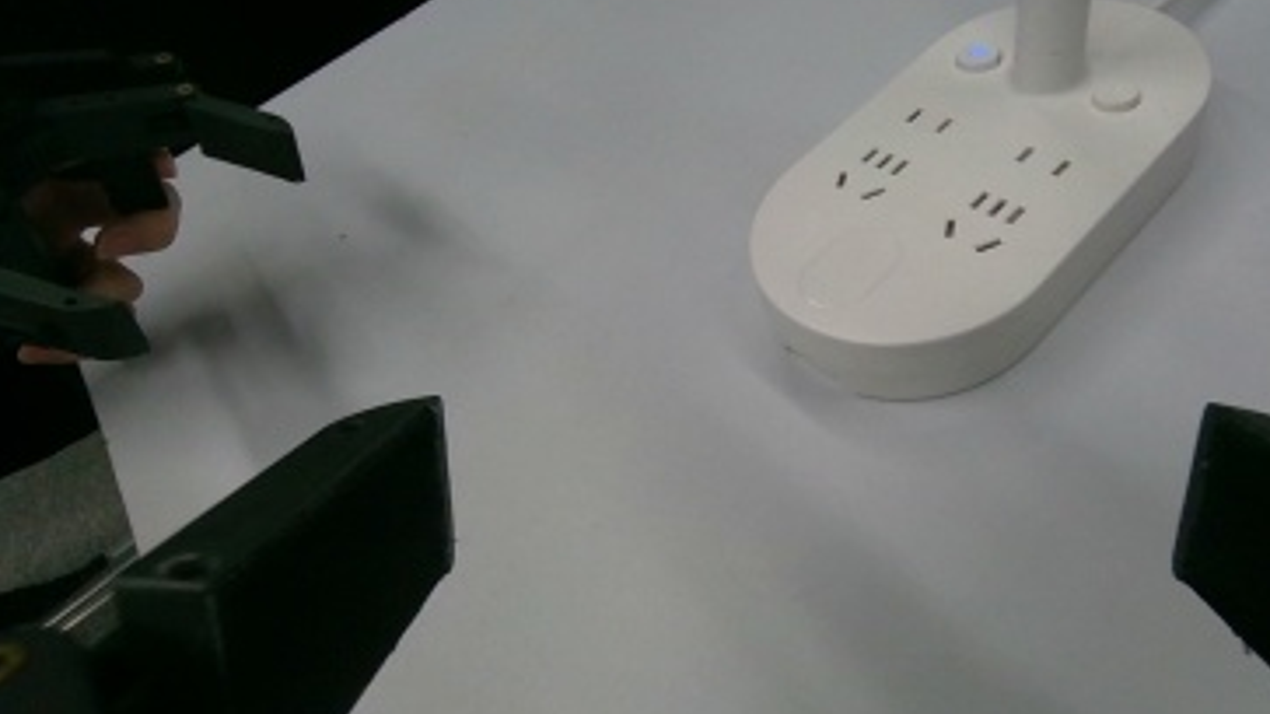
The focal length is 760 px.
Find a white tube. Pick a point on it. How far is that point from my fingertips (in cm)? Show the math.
Where the fingertips would meet: pixel (793, 408), depth ≈ 11.2 cm
White tube: pixel (1061, 26), depth ≈ 23.5 cm
Ahead = object depth - fingertip depth = 23.5 - 11.2 = 12.3 cm
Right of the fingertips ≈ 9.3 cm
Down from the fingertips ≈ -11.1 cm
Distance = √(ahead² + right² + down²) = √(12.3² + 9.3² + (-11.1)²) = 19.0 cm
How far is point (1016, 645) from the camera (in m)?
0.189
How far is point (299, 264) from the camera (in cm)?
36.8
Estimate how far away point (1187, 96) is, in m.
0.241
